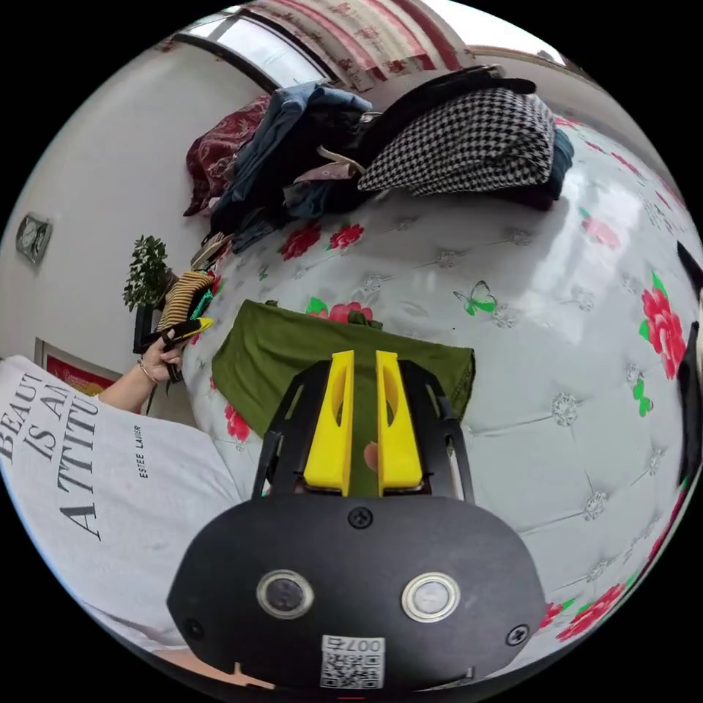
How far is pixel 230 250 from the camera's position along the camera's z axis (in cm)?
80.2

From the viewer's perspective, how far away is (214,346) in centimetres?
51.9

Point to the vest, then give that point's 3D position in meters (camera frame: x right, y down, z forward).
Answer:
(271,352), at (-0.135, -0.011, 0.338)

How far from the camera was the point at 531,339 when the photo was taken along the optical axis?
168 mm

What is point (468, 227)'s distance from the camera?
24.5cm

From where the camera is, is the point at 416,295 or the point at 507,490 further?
the point at 416,295

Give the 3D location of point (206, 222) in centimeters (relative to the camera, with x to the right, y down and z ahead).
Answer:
(-99.8, -94.3, 104.0)

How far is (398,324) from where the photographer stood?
25.5cm

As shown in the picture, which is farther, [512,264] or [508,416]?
[512,264]

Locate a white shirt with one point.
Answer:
(88, 476)

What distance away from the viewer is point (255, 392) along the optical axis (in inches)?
13.58

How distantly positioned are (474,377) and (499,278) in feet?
0.43

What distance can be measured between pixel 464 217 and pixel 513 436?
0.32 meters

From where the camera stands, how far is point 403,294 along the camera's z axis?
0.871 feet

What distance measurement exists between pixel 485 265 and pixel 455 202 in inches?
6.34

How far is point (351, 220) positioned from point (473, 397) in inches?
16.32

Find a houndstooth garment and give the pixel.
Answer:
(469, 138)

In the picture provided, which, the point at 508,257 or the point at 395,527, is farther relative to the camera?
the point at 508,257

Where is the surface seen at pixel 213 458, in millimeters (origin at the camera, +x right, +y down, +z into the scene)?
(-273, 199, 330)

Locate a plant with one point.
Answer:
[147, 271]

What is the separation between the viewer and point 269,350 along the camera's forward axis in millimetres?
340
